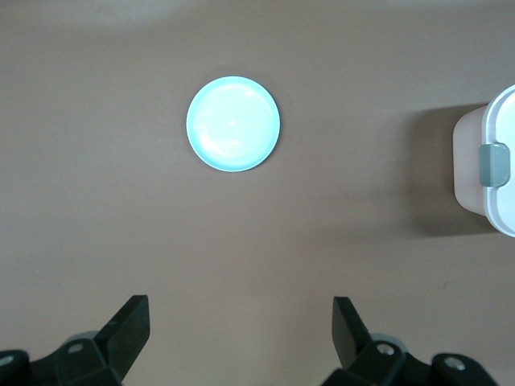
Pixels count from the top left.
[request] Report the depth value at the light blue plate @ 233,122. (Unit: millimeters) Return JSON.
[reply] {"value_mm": 625}
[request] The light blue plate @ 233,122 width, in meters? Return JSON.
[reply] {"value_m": 0.18}
